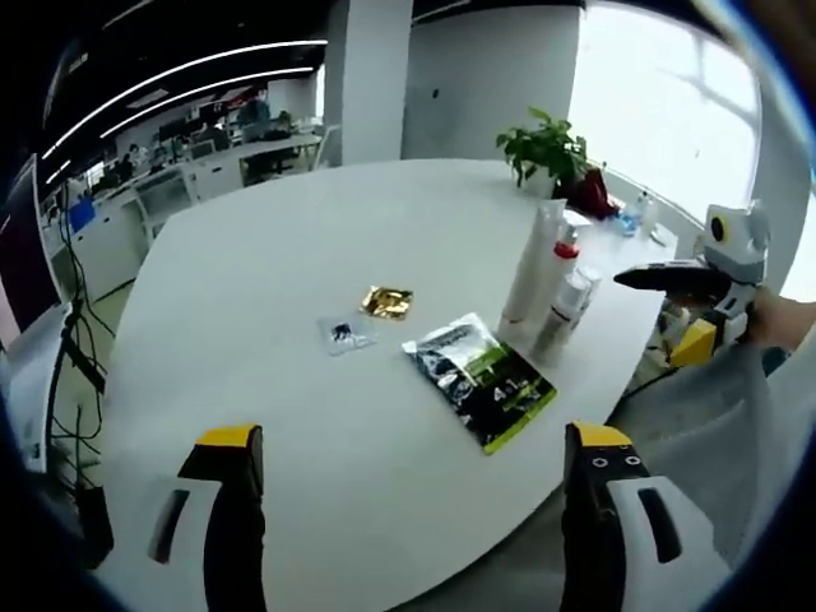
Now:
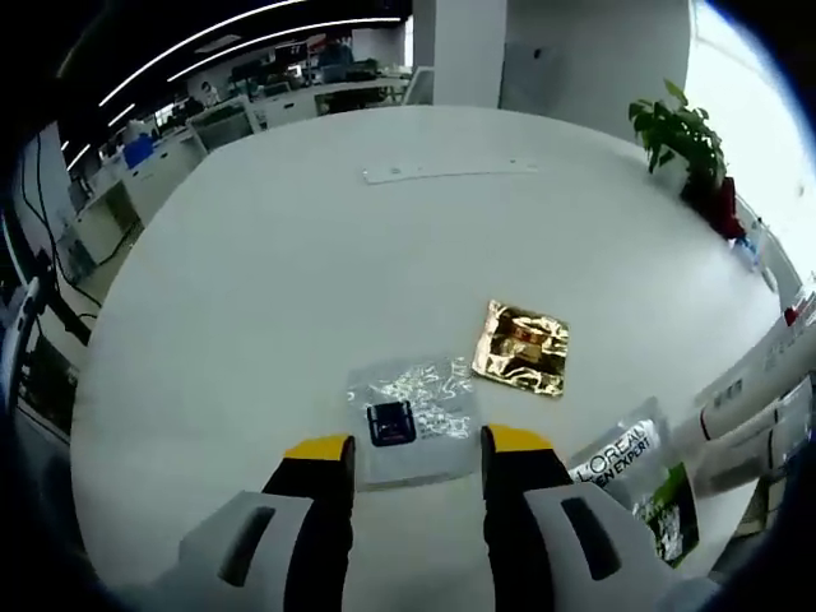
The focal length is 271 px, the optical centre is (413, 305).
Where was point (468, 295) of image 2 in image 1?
[360, 286]
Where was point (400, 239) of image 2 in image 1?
[324, 267]
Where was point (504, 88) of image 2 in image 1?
[406, 131]
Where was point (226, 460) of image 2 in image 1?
[252, 373]
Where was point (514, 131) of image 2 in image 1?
[400, 183]
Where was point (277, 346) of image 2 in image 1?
[271, 320]
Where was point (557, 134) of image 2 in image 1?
[438, 176]
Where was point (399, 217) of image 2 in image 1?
[322, 256]
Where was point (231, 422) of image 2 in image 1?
[253, 356]
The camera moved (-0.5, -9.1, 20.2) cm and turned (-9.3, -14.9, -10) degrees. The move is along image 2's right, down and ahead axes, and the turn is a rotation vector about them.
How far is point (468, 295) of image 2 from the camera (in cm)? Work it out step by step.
Match in image 1: (360, 286)
Lens distortion: small
Corrected for the turn = (360, 286) rotated by (9.3, 14.9, 10) degrees = (439, 239)
Disparity in y = 239 − 295 = -56 px
Pixels from centre = 239 − 305 = -66 px
Depth = (focal length × move down − pixels from centre × move ahead) ÷ disparity = (271 × (-9.1) − (-66) × 20.2) ÷ (-56) = (-2466.1 − (-1333.2)) ÷ (-56) = -1132.9 ÷ (-56) = 20.2 cm
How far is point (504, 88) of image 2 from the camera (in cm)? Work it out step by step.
Match in image 1: (406, 131)
Lens distortion: too large to triangulate
Estimated depth ≈ 240.0 cm
